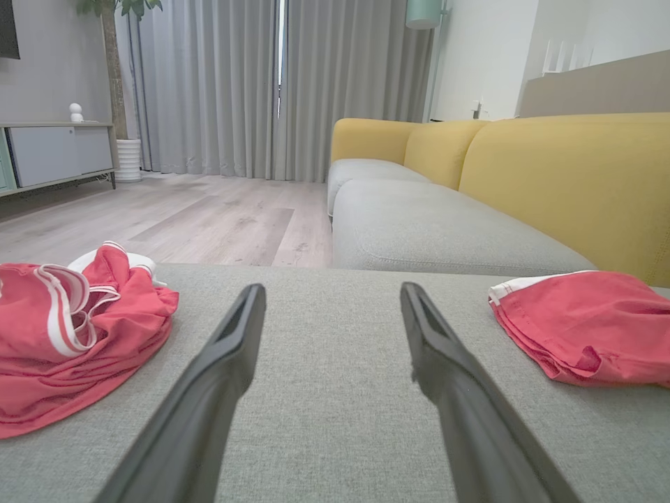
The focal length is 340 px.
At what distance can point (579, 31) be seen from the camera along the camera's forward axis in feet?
5.568

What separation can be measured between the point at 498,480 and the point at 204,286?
1.368 ft

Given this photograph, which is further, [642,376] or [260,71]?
[260,71]

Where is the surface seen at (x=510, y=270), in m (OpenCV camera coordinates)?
(0.365, 0.040, 0.708)

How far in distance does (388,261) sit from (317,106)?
326.4 centimetres

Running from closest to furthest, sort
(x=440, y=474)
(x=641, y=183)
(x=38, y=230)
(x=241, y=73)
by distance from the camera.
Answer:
(x=440, y=474) < (x=641, y=183) < (x=38, y=230) < (x=241, y=73)

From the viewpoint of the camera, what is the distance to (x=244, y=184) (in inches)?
129.92

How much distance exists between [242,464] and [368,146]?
9.408 feet

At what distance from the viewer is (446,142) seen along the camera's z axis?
1.930 m

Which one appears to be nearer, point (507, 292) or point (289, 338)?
point (289, 338)

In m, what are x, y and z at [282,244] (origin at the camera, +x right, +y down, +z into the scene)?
(-0.269, -0.033, 1.750)

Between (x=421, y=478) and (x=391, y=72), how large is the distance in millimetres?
3868

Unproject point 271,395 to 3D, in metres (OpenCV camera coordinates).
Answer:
(-0.048, 0.109, 0.254)

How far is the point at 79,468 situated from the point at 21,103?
296.2cm

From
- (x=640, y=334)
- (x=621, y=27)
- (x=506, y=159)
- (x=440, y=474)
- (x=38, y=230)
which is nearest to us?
(x=440, y=474)

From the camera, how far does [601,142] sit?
2.806 ft

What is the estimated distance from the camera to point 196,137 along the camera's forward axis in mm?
3629

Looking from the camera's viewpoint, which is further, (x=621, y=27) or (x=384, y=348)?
(x=621, y=27)

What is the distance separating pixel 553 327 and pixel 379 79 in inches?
145.09

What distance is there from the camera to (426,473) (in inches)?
8.08

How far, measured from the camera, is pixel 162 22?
3283 mm

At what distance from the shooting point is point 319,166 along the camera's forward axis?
12.302 ft

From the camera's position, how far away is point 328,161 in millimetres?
3744
